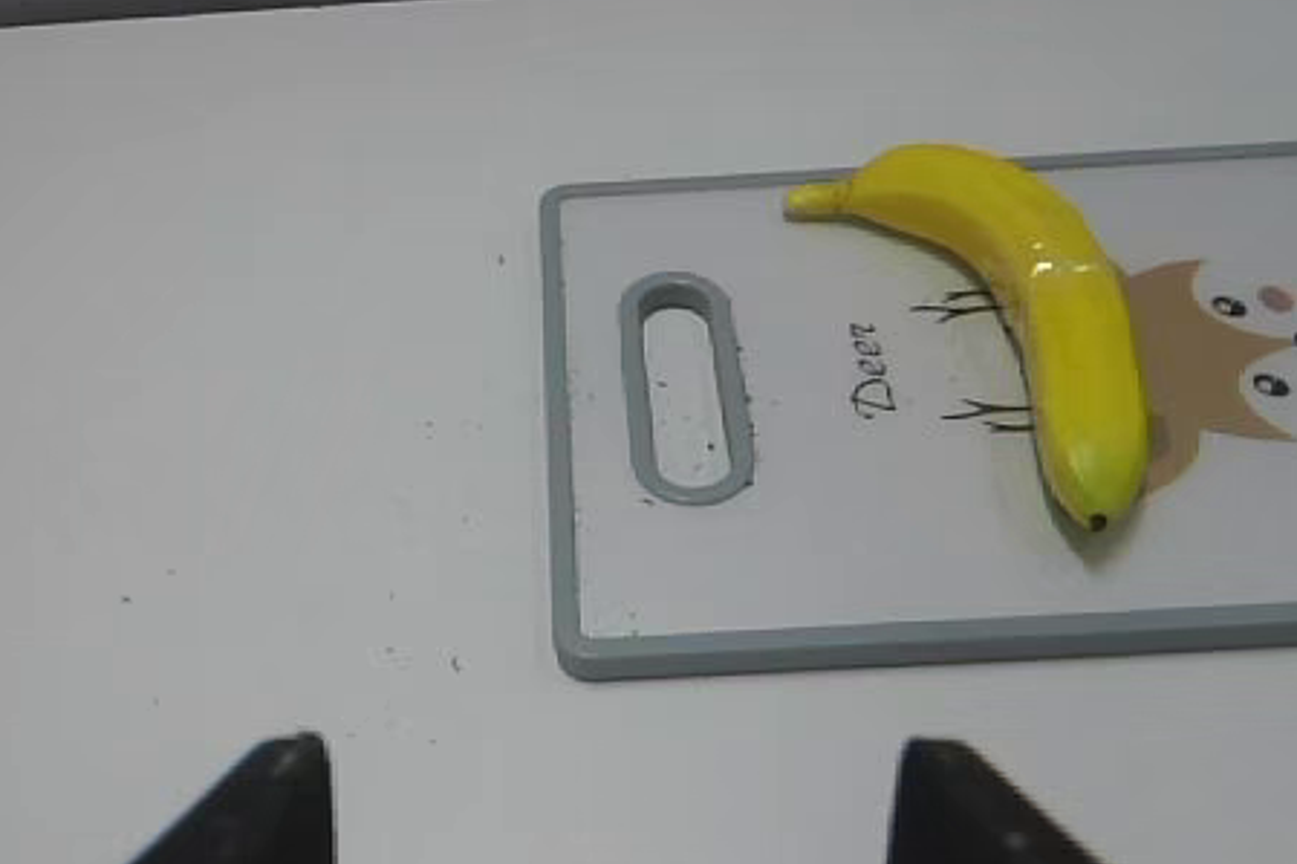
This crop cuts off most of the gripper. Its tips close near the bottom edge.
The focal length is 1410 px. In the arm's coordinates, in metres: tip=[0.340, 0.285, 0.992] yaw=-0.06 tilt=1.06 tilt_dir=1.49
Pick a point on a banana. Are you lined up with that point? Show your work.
Banana: pixel (969, 203)
Where the gripper would land if lowered vertically: below the image
Error right in the image ≈ 0.136 m
Error up in the image ≈ 0.337 m
Image right, in the arm's axes = (cos(yaw), sin(yaw)) = (cos(-0.06), sin(-0.06)) = (0.998, -0.060)
Image up, in the arm's axes = (-sin(yaw), cos(yaw)) = (0.060, 0.998)
Move = error right × image right + error up × image up = 0.136 × (0.998, -0.060) + 0.337 × (0.060, 0.998) = (0.156, 0.328) m
Target = tip + move = (0.340, 0.285) + (0.156, 0.328) = (0.496, 0.613) m
Length of the move = √(0.156² + 0.328²) = 0.363 m
Lined up (within 0.02 m)? 0.363 ≥ 0.02, so no
